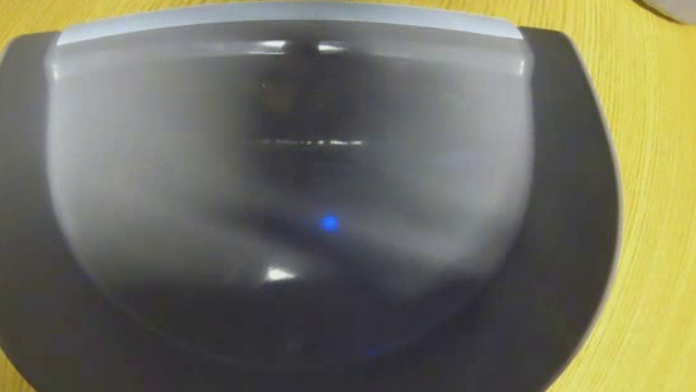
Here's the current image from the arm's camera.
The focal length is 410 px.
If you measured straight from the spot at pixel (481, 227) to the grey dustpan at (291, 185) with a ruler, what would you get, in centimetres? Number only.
7.7
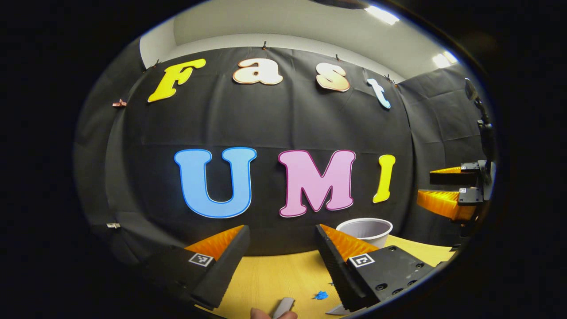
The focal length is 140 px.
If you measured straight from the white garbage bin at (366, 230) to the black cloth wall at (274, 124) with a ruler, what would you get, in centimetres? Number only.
65.6
